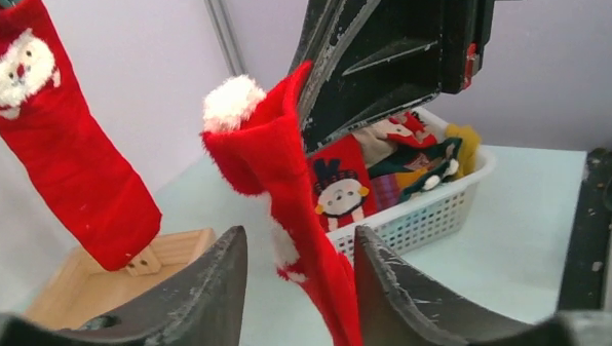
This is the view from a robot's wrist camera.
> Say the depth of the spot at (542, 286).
Approximately 47.3 cm.
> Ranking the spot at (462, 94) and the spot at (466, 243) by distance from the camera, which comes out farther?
It would be the spot at (462, 94).
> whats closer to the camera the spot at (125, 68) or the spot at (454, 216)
I'd say the spot at (454, 216).
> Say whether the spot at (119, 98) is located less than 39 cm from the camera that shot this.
No
